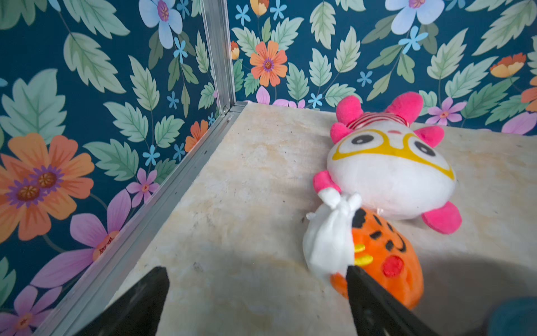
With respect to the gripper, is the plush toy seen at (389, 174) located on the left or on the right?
Right
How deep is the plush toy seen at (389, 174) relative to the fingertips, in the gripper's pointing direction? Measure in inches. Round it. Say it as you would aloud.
Four inches
